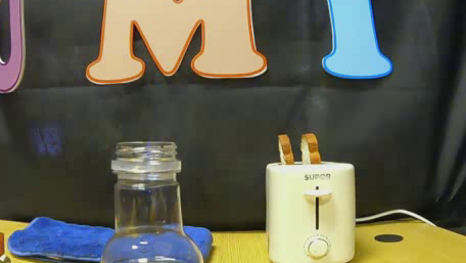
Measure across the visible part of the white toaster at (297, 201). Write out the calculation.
True size ≈ 12.7 cm
Endpoints: (266, 201), (355, 201)
Size in the image = 355 - 266 = 89 px
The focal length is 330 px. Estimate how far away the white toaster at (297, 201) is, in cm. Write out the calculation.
Distance = focal length · true size / size in the image = 330 · 12.7 / 89 = 47.1 cm
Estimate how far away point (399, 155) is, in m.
0.66
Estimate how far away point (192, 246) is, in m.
0.18
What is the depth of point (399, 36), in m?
0.64
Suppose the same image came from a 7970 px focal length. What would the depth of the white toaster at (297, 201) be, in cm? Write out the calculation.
Distance = focal length · true size / size in the image = 7970 · 12.7 / 89 = 1137.3 cm
